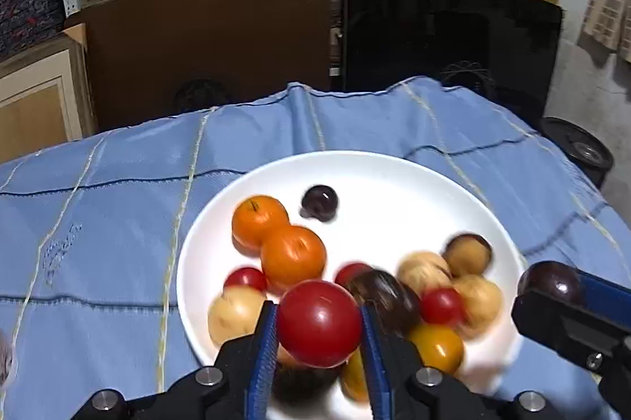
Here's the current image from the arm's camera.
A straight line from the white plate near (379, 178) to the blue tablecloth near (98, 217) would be 29 cm long.
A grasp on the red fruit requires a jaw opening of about 3 cm.
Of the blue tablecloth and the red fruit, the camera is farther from the blue tablecloth.
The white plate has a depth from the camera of 32 cm.
